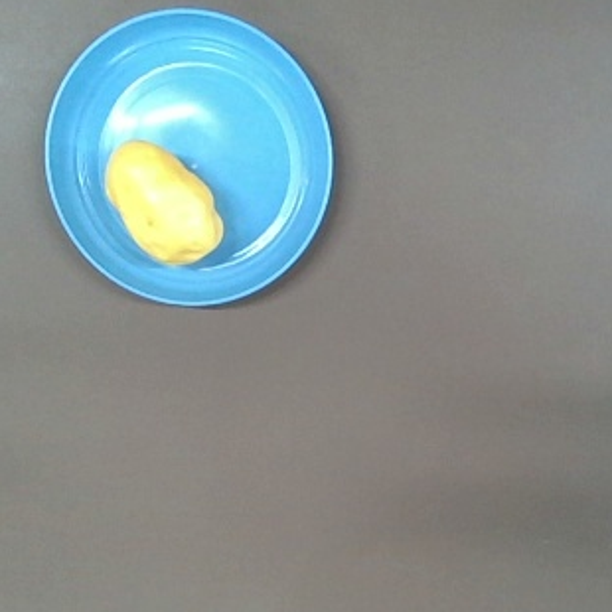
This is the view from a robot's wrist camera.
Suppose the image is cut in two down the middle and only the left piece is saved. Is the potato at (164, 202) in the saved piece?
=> Yes.
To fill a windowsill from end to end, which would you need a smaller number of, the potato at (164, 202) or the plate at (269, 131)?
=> The plate.
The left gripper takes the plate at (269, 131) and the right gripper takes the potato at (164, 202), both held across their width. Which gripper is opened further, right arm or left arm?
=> Left arm.
